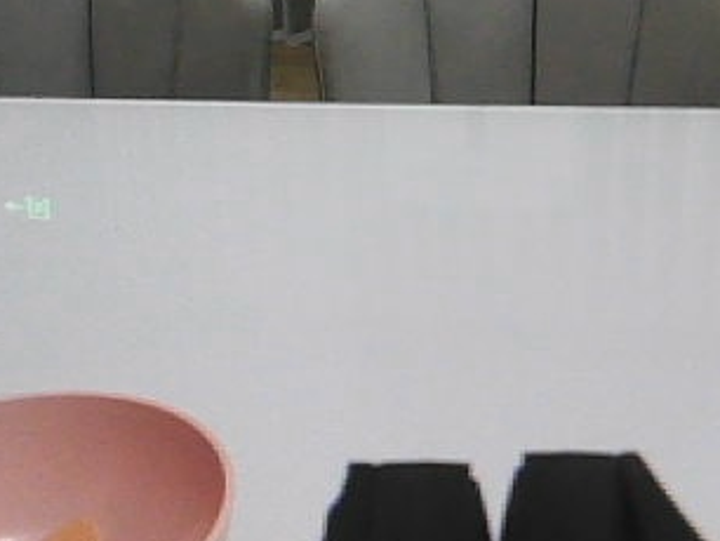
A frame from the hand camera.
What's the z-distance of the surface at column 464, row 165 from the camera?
From the viewpoint of this photo, the surface at column 464, row 165 is 78.8 cm away.
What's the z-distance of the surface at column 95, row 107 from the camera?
From the viewpoint of this photo, the surface at column 95, row 107 is 93.8 cm away.
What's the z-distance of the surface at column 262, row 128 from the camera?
From the viewpoint of this photo, the surface at column 262, row 128 is 87.5 cm away.
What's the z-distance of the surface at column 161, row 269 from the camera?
From the viewpoint of this photo, the surface at column 161, row 269 is 65.2 cm away.
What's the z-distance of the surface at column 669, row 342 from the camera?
From the viewpoint of this photo, the surface at column 669, row 342 is 55.4 cm away.
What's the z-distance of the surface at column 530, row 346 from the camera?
From the viewpoint of this photo, the surface at column 530, row 346 is 55.5 cm away.
